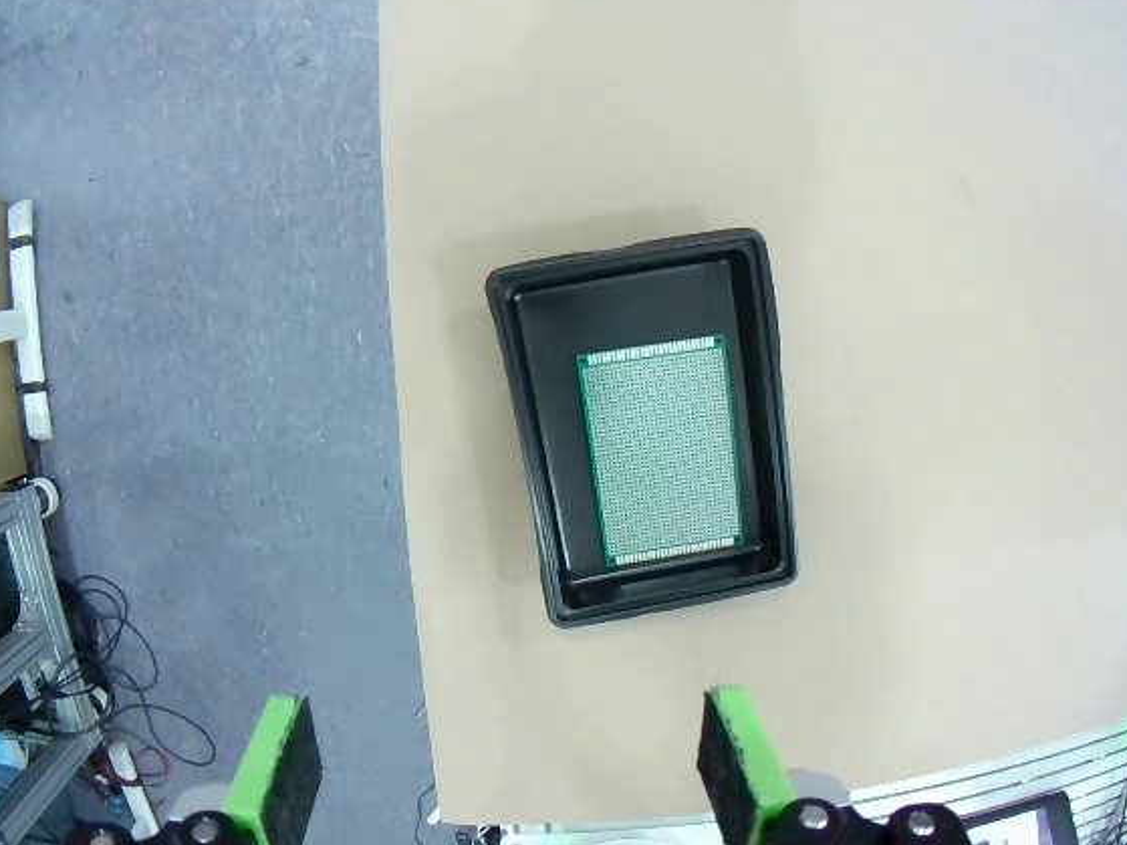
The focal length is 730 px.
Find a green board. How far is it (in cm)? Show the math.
Pixel: (658, 402)
Endpoints: (650, 346), (680, 556)
Apparent size = sqrt((680 - 650)^2 + (556 - 346)^2) = 212 px
Physical size: about 11.9 cm
Distance = focal length * physical size / apparent size = 730 * 11.9 / 212 = 41.0 cm
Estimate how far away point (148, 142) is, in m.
1.149
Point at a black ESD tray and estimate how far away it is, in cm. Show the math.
Pixel: (690, 287)
Endpoints: (523, 449), (781, 402)
Apparent size = sqrt((781 - 523)^2 + (449 - 402)^2) = 262 px
Physical size: about 13.3 cm
Distance = focal length * physical size / apparent size = 730 * 13.3 / 262 = 37.1 cm
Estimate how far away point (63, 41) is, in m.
1.080
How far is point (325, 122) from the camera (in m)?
1.146
